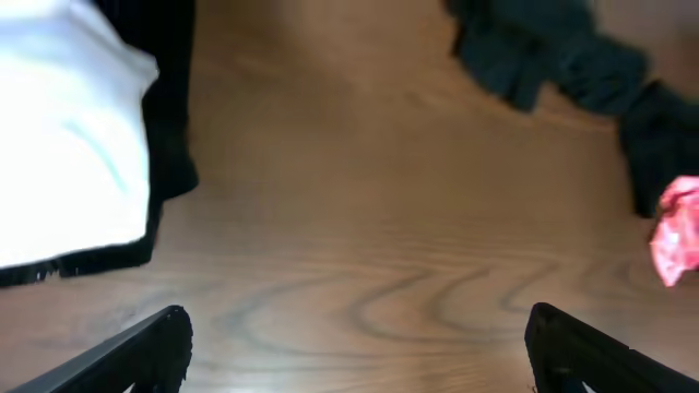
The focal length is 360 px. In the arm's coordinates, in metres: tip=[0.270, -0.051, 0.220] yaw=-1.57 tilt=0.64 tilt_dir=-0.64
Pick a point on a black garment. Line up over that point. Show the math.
Black garment: at (154, 22)
Spot straight below the gripper: (242, 246)
Offset right in the picture ≈ -0.070 m
Offset up in the picture ≈ 0.168 m
Picture right, in the arm's axes = (cos(yaw), sin(yaw)) = (cos(-1.57), sin(-1.57)) = (0.001, -1.000)
Picture up, in the arm's axes = (-sin(yaw), cos(yaw)) = (1.000, 0.001)
Move = offset right * picture right + offset up * picture up = -0.070 * (0.001, -1.000) + 0.168 * (1.000, 0.001) = (0.168, 0.070) m
Target = tip + move = (0.270, -0.051) + (0.168, 0.070) = (0.438, 0.019) m
Distance to move = sqrt(0.168^2 + 0.070^2) = 0.182 m
Lined up to begin with (within 0.02 m)? 0.182 >= 0.02, so no
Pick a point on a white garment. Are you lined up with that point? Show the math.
White garment: at (76, 76)
Spot straight below the gripper: (242, 246)
Offset right in the picture ≈ -0.096 m
Offset up in the picture ≈ 0.098 m
Picture right, in the arm's axes = (cos(yaw), sin(yaw)) = (cos(-1.57), sin(-1.57)) = (0.001, -1.000)
Picture up, in the arm's axes = (-sin(yaw), cos(yaw)) = (1.000, 0.001)
Move = offset right * picture right + offset up * picture up = -0.096 * (0.001, -1.000) + 0.098 * (1.000, 0.001) = (0.098, 0.096) m
Target = tip + move = (0.270, -0.051) + (0.098, 0.096) = (0.368, 0.045) m
Distance to move = sqrt(0.098^2 + 0.096^2) = 0.137 m
Lined up (within 0.02 m)? 0.137 >= 0.02, so no
